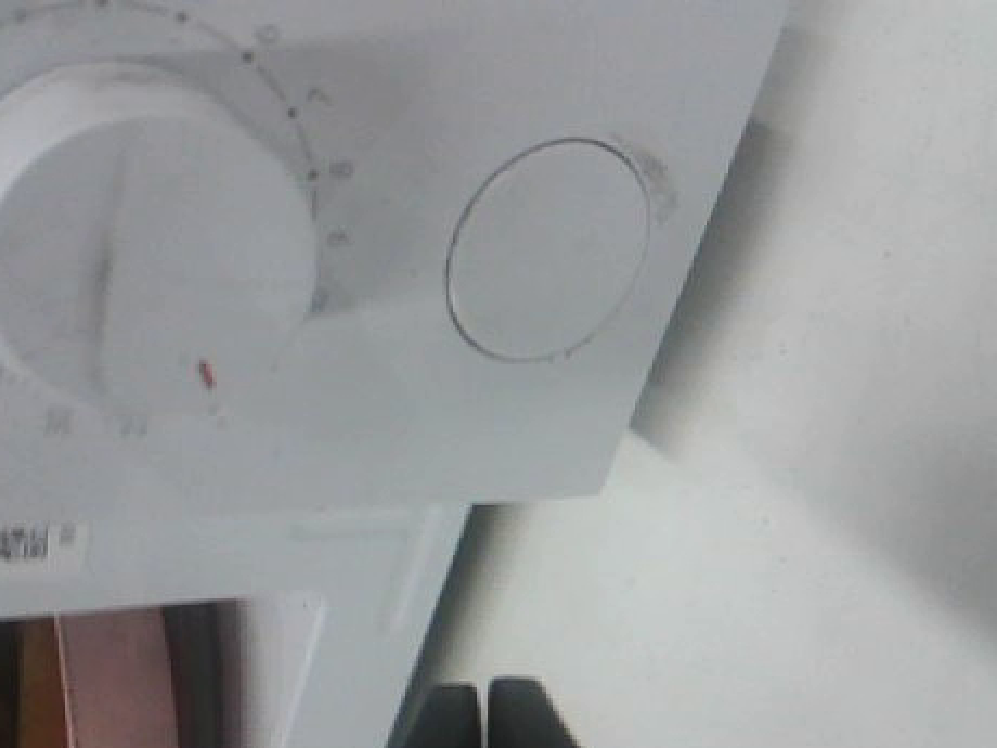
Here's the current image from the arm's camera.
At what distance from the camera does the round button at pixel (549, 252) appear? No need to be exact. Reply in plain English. About 6 in.
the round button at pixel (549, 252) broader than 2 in nope
